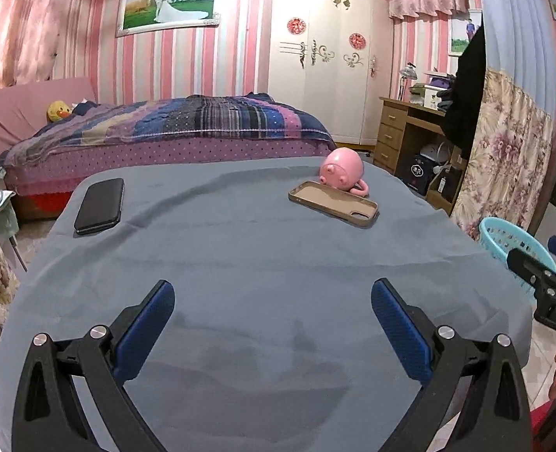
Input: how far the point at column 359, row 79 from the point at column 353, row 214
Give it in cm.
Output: 271.3 centimeters.
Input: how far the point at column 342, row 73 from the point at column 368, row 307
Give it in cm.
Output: 279.0 centimeters.
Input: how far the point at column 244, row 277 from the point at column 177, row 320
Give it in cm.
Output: 8.4 centimeters.
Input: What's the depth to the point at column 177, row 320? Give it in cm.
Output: 19.4 centimeters.
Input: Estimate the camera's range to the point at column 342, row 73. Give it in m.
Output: 2.258 meters.
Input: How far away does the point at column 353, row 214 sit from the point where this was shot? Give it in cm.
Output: 37.8 centimeters.
